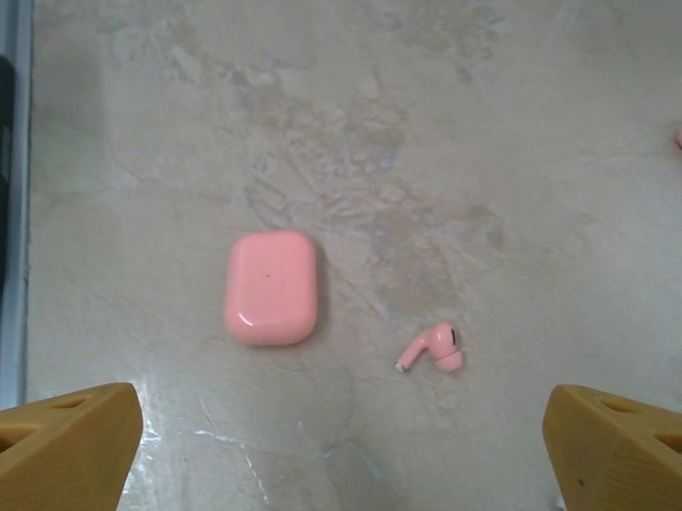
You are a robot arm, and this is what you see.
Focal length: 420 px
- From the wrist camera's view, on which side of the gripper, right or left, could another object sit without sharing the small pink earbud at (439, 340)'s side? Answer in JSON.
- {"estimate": "left"}
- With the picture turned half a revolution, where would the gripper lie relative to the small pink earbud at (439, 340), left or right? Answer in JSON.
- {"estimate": "right"}
